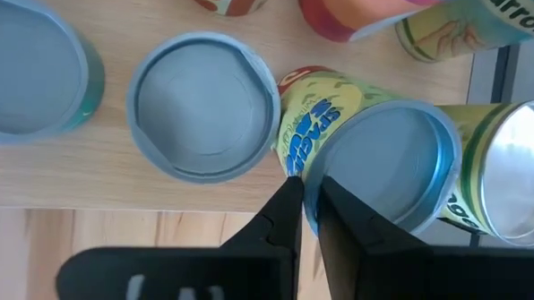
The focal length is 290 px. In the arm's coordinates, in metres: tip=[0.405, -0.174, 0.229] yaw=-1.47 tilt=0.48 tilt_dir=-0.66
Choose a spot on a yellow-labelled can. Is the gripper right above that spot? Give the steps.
Yellow-labelled can: pixel (383, 171)
Spot straight below the gripper: (247, 165)
Gap right in the image: about 0.037 m
Gap up in the image: about 0.005 m, after correcting for the viewing angle (in raw pixels, the point is below the landing spot)
Image right, in the arm's axes = (cos(yaw), sin(yaw)) = (cos(-1.47), sin(-1.47)) = (0.101, -0.995)
Image up, in the arm's axes = (-sin(yaw), cos(yaw)) = (0.995, 0.101)
Move = gap right * image right + gap up * image up = 0.037 * (0.101, -0.995) + 0.005 * (0.995, 0.101) = (0.009, -0.036) m
Target = tip + move = (0.405, -0.174) + (0.009, -0.036) = (0.414, -0.210) m
Length of the move = sqrt(0.009^2 + (-0.036)^2) = 0.037 m
Lined up (within 0.02 m)? 0.037 >= 0.02, so no
